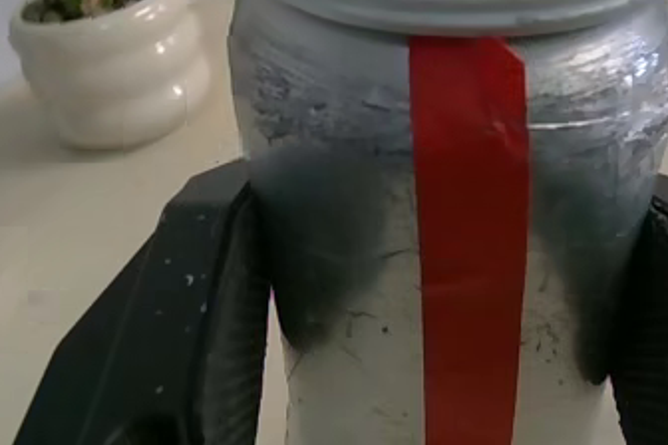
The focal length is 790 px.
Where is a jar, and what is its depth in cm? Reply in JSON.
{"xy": [454, 36], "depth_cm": 6.3}
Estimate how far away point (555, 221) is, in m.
0.068
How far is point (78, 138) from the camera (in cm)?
43.4
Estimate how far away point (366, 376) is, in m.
0.079
